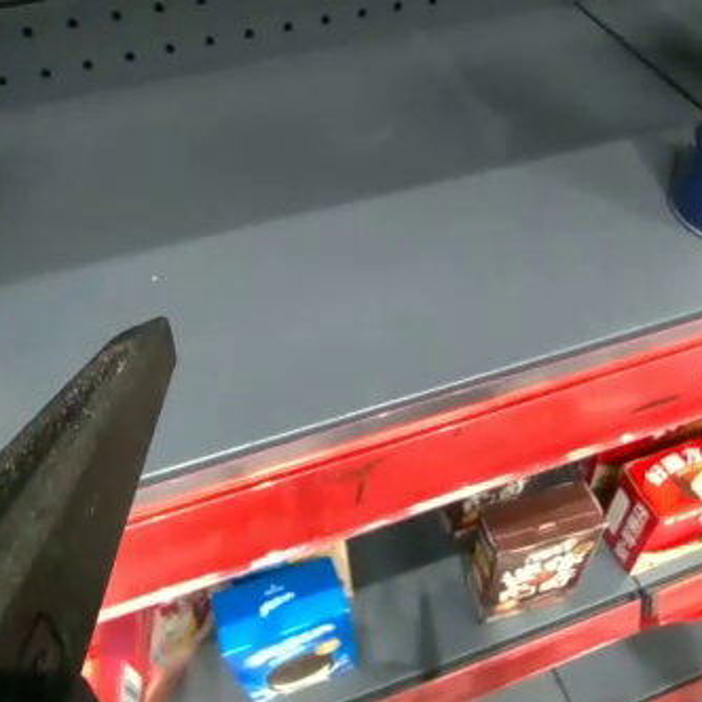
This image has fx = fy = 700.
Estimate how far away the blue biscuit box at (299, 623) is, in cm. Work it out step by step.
Actual size ≈ 9.7 cm
Endpoints: (222, 652), (349, 605)
Size in pixels = √((349 - 222)² + (652 - 605)²) = 135 px
Distance = focal length × actual size / size in pixels = 700 × 9.7 / 135 = 50.3 cm
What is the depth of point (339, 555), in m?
0.571
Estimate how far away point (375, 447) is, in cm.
27.5
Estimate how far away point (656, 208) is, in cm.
35.3
